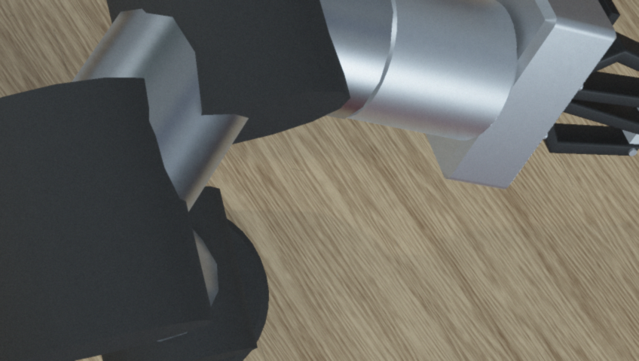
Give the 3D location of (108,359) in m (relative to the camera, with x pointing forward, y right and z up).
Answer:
(1.035, -0.130, -0.111)

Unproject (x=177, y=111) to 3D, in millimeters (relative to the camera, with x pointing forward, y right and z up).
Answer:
(705, -60, 29)

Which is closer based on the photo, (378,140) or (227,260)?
(227,260)

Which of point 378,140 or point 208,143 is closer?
point 208,143

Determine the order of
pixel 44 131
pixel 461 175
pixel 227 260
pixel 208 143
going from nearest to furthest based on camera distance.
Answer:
pixel 44 131 → pixel 208 143 → pixel 461 175 → pixel 227 260

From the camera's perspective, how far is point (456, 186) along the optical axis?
119.2 centimetres

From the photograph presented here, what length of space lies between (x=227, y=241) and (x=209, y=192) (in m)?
0.033

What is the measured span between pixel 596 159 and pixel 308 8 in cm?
50.7

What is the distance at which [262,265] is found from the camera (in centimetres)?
115.2

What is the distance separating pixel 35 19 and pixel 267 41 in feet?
1.734

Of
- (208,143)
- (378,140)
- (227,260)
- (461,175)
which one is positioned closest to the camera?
(208,143)

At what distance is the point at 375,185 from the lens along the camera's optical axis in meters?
1.192

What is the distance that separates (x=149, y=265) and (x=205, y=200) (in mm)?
371

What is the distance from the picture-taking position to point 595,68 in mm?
839

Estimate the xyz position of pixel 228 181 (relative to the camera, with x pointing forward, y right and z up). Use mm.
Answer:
(1192, -65, -1)

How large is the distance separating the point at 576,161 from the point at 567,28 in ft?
1.356

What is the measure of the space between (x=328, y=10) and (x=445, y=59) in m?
0.066

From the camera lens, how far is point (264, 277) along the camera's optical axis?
115.1 cm

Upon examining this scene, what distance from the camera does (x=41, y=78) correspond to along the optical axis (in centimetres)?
120.2

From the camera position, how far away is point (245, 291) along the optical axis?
1146 millimetres

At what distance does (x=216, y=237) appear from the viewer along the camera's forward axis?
3.424ft

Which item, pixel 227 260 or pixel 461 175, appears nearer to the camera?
pixel 461 175

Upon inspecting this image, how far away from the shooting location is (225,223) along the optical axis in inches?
41.90
